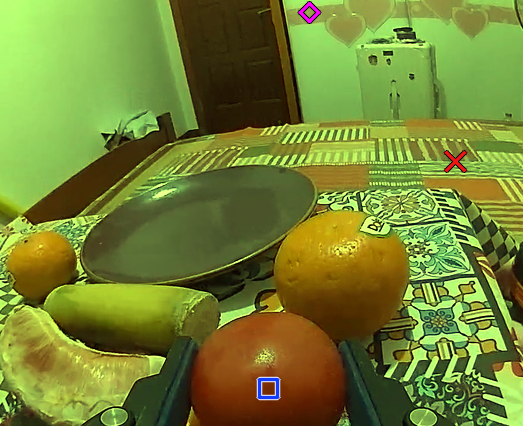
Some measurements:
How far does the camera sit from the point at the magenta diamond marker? 1.857 m
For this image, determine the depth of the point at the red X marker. 0.829 m
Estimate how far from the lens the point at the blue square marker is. 0.086 m
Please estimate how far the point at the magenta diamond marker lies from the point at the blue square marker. 2.147 m
